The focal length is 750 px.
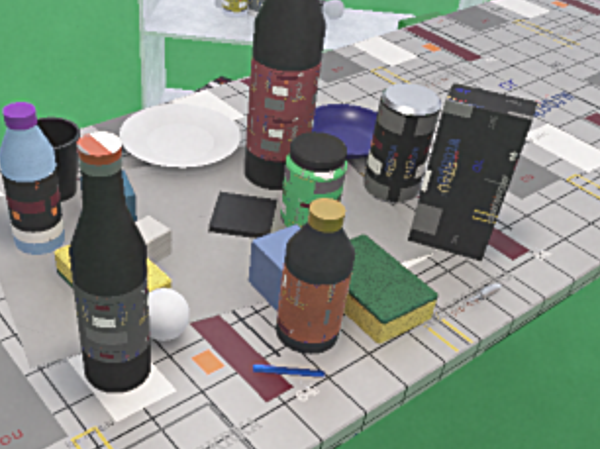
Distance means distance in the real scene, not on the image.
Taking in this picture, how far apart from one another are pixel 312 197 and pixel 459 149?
15.2 cm

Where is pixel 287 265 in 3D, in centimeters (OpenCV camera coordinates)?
(-1.2, 3.6, 65.1)

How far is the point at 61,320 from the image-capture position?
0.689 m

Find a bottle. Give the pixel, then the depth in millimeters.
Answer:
(30, 183), 708 millimeters

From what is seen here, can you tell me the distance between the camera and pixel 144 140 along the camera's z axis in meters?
0.946

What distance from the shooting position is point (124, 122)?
0.958 meters

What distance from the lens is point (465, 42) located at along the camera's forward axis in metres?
1.288

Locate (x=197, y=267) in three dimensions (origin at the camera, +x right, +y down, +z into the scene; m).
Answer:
(-0.107, 0.045, 0.772)

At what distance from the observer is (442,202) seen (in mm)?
806

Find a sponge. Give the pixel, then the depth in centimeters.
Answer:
[385,293], 72.2 centimeters

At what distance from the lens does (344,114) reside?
1.029 meters

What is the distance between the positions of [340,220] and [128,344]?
201mm

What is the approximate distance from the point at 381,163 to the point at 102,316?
41.3cm

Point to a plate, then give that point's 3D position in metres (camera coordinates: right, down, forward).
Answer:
(179,136), at (-0.155, -0.112, 0.965)

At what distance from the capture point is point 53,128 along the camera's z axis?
83.7 centimetres

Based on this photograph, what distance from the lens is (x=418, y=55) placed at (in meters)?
1.231
